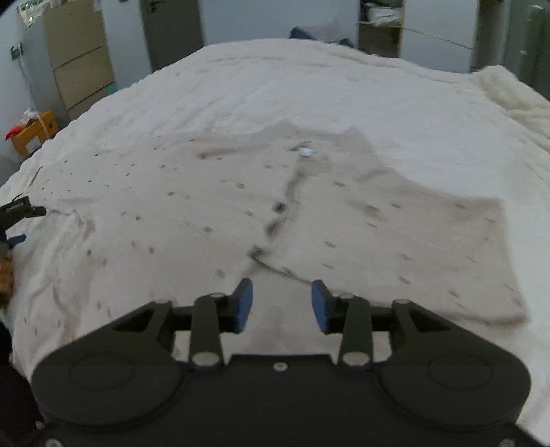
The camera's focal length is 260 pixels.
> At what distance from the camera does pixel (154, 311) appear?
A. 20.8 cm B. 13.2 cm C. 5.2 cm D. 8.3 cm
D. 8.3 cm
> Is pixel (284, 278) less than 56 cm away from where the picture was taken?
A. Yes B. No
A. Yes
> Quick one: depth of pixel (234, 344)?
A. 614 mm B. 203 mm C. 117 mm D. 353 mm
B. 203 mm
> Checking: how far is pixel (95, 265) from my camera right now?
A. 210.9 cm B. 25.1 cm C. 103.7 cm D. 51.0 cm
B. 25.1 cm
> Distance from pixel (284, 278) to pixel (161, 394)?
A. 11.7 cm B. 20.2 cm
B. 20.2 cm
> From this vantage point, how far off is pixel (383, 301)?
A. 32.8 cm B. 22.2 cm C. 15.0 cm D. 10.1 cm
B. 22.2 cm
